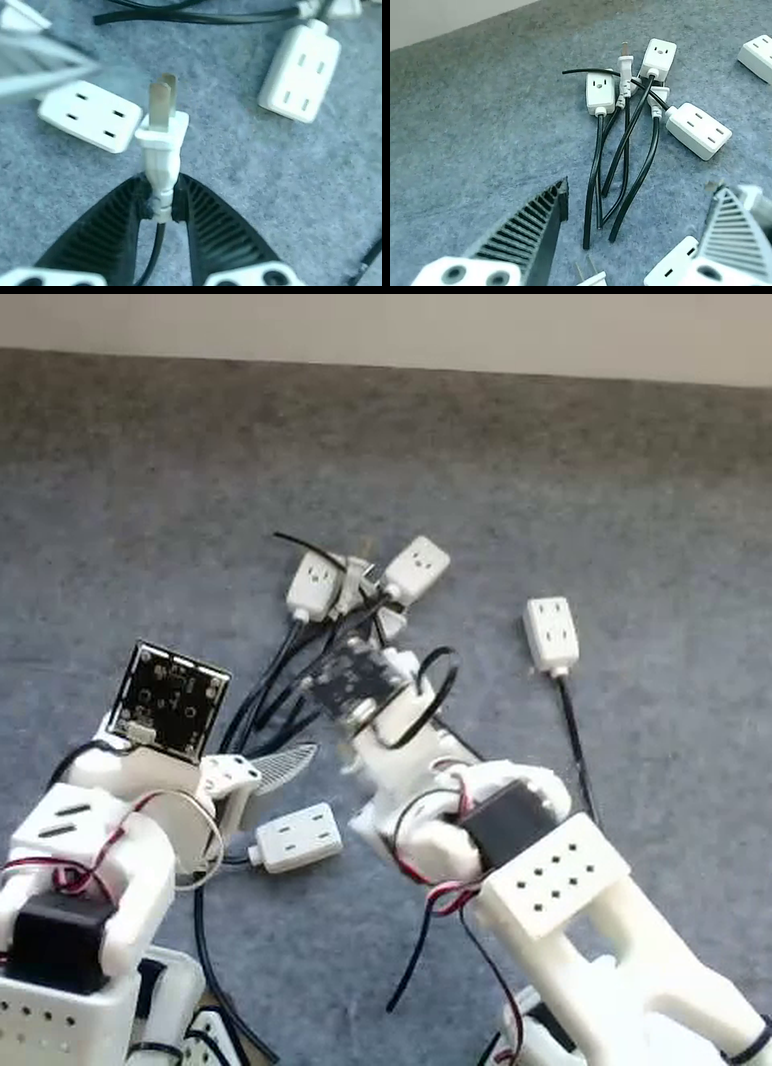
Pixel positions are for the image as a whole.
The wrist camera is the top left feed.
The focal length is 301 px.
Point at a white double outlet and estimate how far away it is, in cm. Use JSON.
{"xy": [90, 116], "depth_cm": 16.1}
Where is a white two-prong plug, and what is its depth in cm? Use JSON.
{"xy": [161, 140], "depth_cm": 9.8}
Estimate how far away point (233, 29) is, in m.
0.19
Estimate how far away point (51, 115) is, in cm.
16.0
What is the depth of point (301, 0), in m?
0.19
